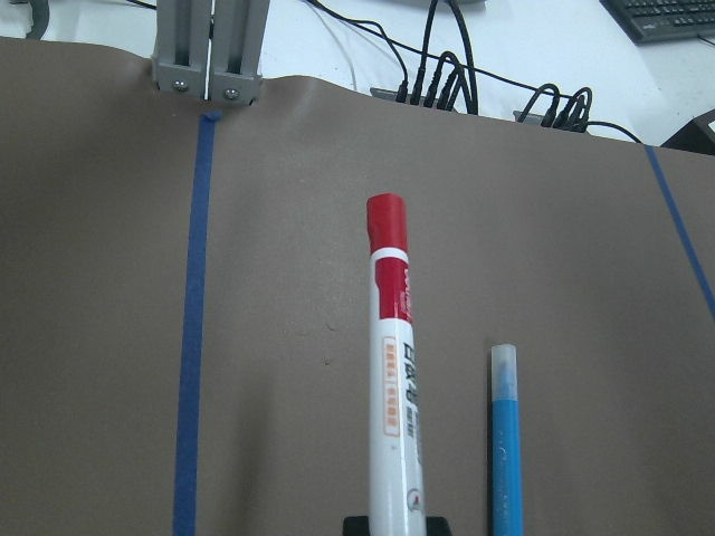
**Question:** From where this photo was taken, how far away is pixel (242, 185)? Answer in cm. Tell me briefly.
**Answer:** Estimated at 32.9 centimeters.

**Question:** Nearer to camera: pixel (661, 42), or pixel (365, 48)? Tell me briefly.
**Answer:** That would be pixel (365, 48).

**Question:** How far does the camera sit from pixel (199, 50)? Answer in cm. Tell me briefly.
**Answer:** Roughly 31.5 centimeters.

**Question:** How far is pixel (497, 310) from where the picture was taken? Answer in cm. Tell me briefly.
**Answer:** I'd estimate 34.0 centimeters.

